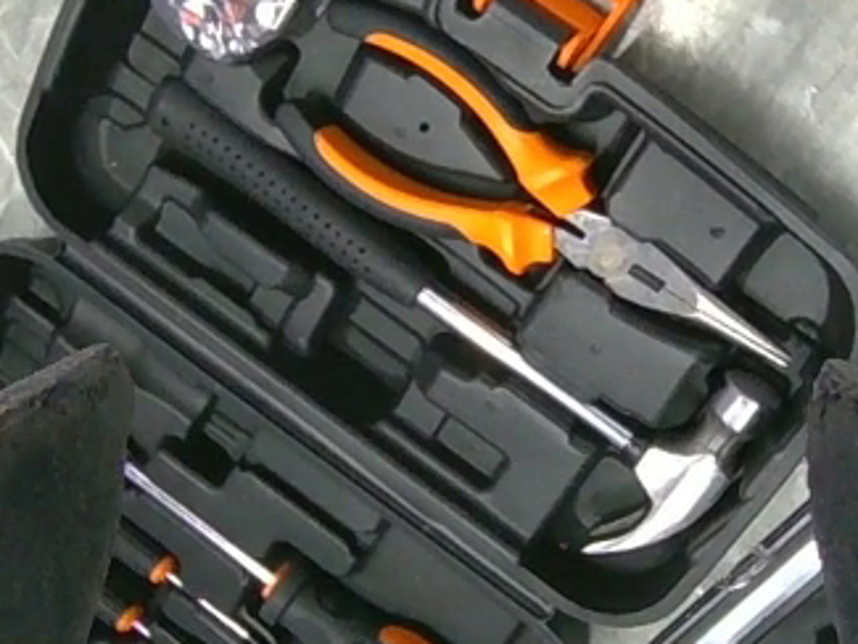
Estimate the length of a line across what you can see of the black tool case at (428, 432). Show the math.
Real size ≈ 25.0 cm
Opposite edges: (20, 149), (676, 605)
Size in pixels = √((676 − 20)² + (605 − 149)²) = 799 px
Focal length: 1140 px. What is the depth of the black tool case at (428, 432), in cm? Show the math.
Distance = focal length × real size ÷ size in pixels = 1140 × 25.0 ÷ 799 = 35.7 cm
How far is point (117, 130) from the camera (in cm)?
38.5
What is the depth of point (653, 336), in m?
0.32
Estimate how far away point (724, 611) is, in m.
0.36
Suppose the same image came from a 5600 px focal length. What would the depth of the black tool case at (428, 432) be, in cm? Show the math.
Distance = focal length × real size ÷ size in pixels = 5600 × 25.0 ÷ 799 = 175.2 cm
